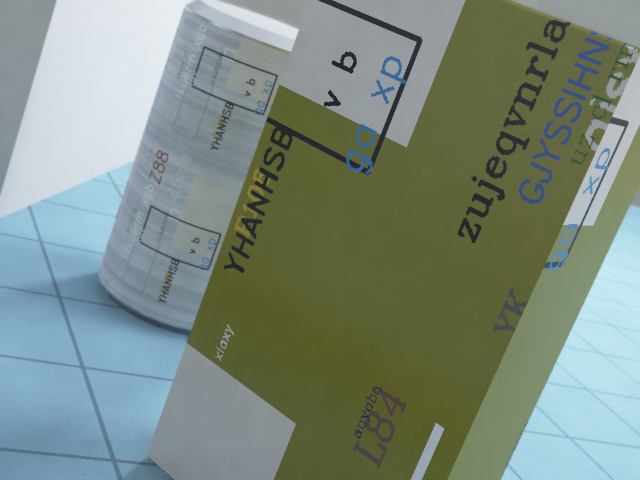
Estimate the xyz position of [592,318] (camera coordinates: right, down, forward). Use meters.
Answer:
(0.178, 0.051, 0.653)

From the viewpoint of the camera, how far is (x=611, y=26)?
3.836 metres

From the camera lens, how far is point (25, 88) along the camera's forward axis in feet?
1.363

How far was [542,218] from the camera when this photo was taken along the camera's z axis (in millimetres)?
223

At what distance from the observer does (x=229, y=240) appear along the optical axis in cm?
27.7

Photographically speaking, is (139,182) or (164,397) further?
(139,182)

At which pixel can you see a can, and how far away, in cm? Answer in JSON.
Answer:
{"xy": [193, 161], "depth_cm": 36.8}

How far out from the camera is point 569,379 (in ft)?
1.689

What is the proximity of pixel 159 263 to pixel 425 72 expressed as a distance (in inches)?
6.72

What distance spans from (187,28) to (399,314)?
0.171 meters

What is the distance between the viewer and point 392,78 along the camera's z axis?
246 mm

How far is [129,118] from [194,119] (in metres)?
0.211

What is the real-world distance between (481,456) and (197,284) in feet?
0.534

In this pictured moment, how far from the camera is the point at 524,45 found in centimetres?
22.5

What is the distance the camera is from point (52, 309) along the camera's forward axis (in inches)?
14.56

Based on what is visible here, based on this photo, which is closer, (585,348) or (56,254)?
(56,254)

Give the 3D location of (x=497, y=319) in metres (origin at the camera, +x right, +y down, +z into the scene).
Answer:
(0.041, 0.018, 0.229)

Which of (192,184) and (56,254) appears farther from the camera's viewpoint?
(56,254)
